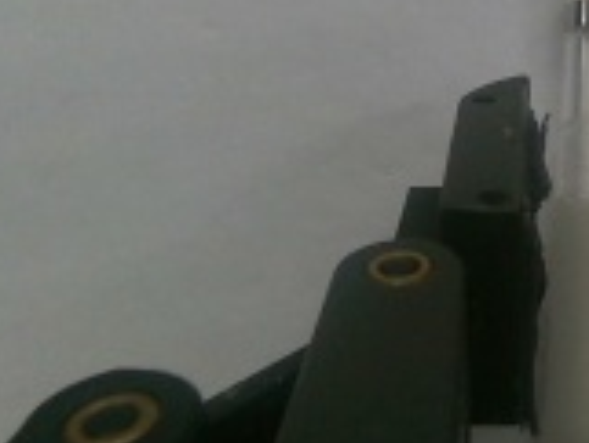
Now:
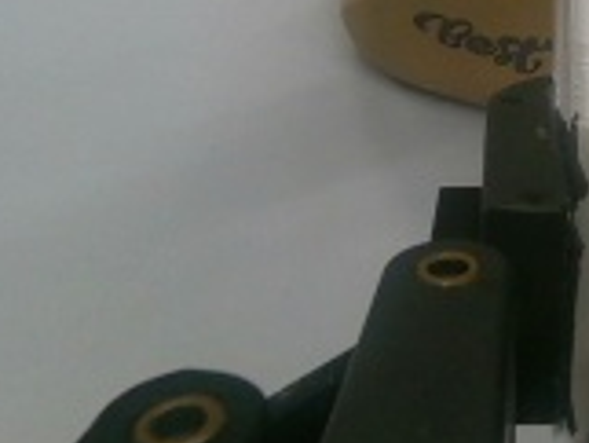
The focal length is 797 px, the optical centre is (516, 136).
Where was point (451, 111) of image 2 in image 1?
out of view
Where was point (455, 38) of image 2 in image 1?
out of view
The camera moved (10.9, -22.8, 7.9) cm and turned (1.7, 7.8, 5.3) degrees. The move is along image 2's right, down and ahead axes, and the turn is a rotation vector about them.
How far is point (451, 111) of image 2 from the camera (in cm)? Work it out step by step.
In image 1: out of view, so can't triangulate
Depth: about 22.3 cm
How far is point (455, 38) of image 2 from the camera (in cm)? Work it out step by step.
In image 1: out of view, so can't triangulate
Depth: about 19.3 cm
